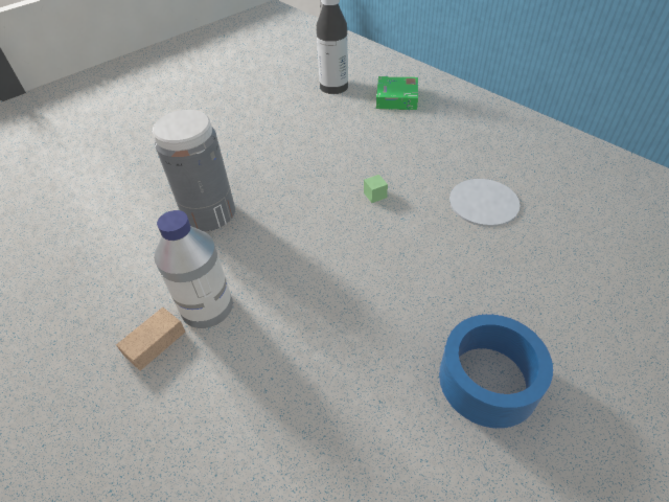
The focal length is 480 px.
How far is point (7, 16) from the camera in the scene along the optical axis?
866 millimetres

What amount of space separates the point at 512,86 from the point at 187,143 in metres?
0.801

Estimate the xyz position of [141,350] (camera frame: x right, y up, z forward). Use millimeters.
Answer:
(-208, -108, 517)

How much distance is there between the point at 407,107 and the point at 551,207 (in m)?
0.316

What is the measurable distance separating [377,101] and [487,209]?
306 millimetres

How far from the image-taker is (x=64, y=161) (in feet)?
2.589

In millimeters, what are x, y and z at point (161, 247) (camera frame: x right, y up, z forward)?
(-175, 4, 485)

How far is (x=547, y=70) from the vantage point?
989mm

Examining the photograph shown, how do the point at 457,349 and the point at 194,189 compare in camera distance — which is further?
the point at 194,189

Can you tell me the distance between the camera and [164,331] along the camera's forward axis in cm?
53.3

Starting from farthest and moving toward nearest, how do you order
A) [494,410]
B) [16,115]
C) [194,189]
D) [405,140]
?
[16,115] → [405,140] → [194,189] → [494,410]

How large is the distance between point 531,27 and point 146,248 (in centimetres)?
85.2

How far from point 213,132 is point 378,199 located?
248 millimetres

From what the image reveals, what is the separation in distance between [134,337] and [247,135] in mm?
419

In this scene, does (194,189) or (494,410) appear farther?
(194,189)

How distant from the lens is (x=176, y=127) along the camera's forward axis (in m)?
0.573

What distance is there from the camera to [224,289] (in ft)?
1.788

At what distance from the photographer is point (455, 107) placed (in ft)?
2.802

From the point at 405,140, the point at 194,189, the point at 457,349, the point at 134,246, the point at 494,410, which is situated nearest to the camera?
the point at 494,410

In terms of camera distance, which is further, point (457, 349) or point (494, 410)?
point (457, 349)

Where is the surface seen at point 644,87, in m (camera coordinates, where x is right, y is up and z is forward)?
(0.563, 0.297, 0.869)

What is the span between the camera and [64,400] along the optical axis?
0.506m

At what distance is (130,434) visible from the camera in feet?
1.571
